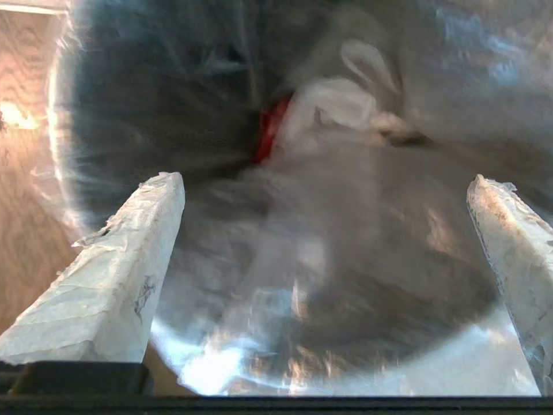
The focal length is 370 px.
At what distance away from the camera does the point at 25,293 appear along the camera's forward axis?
0.53 m

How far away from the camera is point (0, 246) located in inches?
20.09

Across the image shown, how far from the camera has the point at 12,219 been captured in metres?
0.50

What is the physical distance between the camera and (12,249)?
0.51m

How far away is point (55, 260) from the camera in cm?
50.8

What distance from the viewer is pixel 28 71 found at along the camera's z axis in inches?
17.50

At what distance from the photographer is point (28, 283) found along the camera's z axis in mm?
522

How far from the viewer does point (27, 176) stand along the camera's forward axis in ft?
1.57

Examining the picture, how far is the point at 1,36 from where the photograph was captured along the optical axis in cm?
43.7
